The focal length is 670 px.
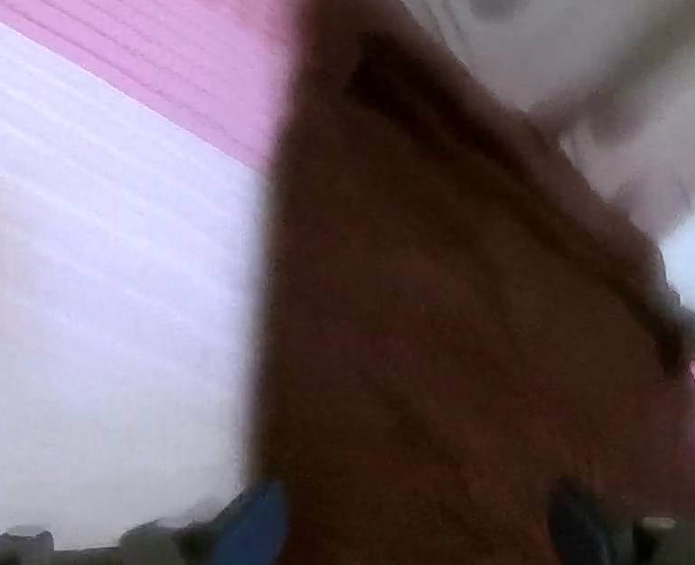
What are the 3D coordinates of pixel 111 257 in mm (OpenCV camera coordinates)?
(-70, -8, 191)

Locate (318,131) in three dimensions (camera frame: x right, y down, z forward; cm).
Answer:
(-1.6, -7.9, 34.8)

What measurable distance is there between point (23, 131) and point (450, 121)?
291 millimetres

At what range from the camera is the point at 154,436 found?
0.16 meters

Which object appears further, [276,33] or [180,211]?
[276,33]

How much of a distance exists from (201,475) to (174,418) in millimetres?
17

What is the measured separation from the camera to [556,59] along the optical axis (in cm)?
65.4

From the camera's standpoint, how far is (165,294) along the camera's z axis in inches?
7.78

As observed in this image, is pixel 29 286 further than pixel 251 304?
No

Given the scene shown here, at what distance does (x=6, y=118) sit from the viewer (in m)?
0.19

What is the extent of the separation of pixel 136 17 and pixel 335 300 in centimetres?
16.7

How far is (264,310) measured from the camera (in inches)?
8.89

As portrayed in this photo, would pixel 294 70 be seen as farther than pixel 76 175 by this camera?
Yes

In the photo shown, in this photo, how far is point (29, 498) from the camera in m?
0.13

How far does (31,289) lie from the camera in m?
0.16

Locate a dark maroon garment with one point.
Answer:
[427,306]

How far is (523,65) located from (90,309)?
595mm

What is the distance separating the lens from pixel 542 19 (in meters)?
0.62
